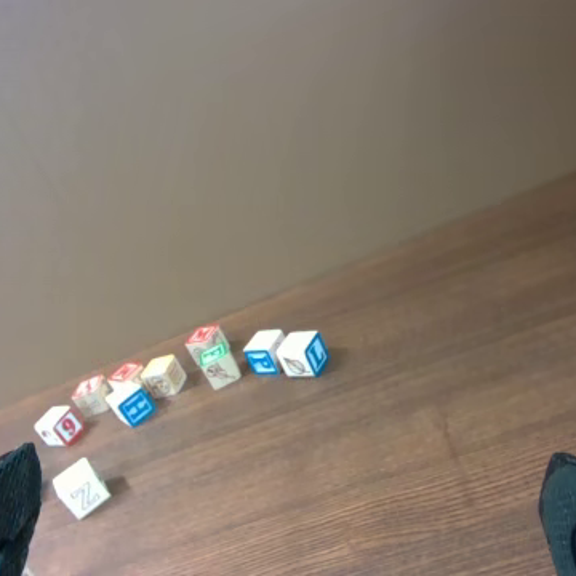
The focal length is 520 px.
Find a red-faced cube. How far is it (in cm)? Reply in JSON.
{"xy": [60, 426], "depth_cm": 52.3}
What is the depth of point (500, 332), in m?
0.410
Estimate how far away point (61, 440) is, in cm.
52.6
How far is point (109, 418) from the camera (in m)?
0.542
